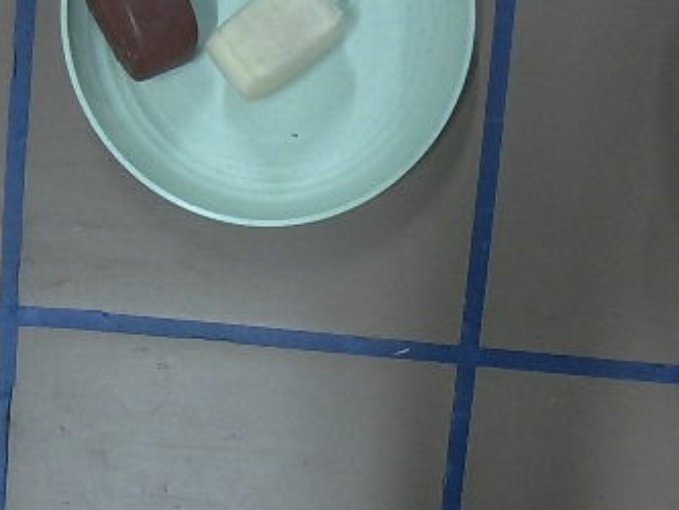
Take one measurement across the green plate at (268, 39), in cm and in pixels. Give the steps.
Physical span ≈ 19.8 cm
Endpoints: (64, 39), (472, 39)
Apparent span = 472 − 64 = 408 px
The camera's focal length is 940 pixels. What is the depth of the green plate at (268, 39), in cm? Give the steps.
Depth = focal length × physical span ÷ apparent span = 940 × 19.8 ÷ 408 = 45.6 cm
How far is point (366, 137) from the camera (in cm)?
47.9
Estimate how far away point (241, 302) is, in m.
0.491
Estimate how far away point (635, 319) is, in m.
0.489
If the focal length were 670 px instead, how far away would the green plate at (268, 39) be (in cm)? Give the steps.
Depth = focal length × physical span ÷ apparent span = 670 × 19.8 ÷ 408 = 32.5 cm
